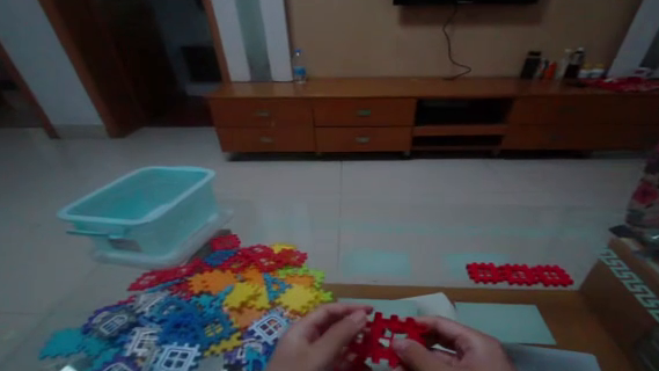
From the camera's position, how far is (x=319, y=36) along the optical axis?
194.0 cm

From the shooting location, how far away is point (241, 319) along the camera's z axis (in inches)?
19.83

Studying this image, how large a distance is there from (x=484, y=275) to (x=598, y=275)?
0.517m

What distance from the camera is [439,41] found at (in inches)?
74.70

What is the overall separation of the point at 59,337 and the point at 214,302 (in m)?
0.219

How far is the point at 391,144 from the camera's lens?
1.902 metres

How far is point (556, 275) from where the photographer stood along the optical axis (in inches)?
22.64

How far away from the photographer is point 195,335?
0.480 metres

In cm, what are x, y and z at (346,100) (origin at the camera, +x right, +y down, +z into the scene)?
(8.8, -54.7, 177.5)

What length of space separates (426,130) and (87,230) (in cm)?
163.0

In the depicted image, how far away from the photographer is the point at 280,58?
1.994 meters

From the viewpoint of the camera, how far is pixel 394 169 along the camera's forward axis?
6.439ft

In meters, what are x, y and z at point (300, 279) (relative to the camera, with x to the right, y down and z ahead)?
(-0.045, 0.203, 0.581)

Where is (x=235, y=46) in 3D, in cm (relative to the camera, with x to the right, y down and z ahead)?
(-49.7, -98.1, 200.4)

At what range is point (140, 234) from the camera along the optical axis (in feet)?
2.061
